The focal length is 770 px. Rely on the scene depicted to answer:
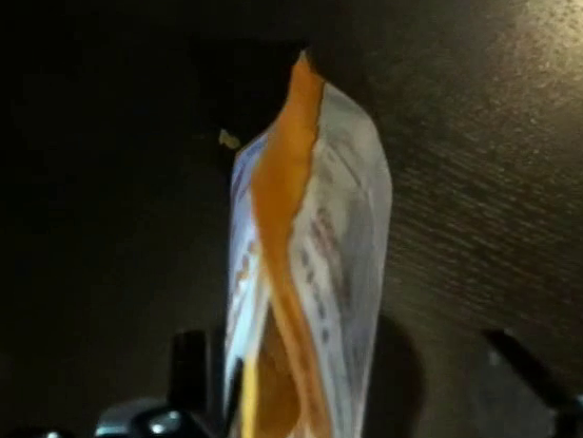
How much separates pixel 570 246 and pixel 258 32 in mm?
156

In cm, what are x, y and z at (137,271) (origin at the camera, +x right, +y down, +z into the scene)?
(-6.6, 2.3, 32.7)

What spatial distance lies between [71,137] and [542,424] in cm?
22.4

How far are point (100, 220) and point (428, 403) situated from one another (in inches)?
6.76

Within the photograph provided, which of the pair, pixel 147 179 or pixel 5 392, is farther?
pixel 5 392

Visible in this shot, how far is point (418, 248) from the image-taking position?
0.332 meters

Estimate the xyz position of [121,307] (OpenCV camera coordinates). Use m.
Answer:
(-0.075, 0.039, 0.333)

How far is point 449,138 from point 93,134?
0.460 ft

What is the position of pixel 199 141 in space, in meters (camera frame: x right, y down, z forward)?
(-0.037, -0.030, 0.309)

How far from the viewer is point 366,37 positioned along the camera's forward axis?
0.980 ft

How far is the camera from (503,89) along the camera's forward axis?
0.310 meters

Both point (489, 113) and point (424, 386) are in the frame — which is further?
point (424, 386)

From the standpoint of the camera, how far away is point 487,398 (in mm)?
164

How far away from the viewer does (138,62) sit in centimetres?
29.6

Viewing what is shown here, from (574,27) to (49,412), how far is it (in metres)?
0.274

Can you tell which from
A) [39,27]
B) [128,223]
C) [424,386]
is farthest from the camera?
[424,386]

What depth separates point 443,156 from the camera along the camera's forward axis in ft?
1.043

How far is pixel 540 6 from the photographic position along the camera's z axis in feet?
0.983

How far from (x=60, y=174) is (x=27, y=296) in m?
0.059

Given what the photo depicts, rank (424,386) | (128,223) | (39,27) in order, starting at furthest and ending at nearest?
(424,386)
(128,223)
(39,27)

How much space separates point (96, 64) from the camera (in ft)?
0.969

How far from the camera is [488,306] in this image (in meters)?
0.343

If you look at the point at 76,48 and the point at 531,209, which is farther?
the point at 531,209
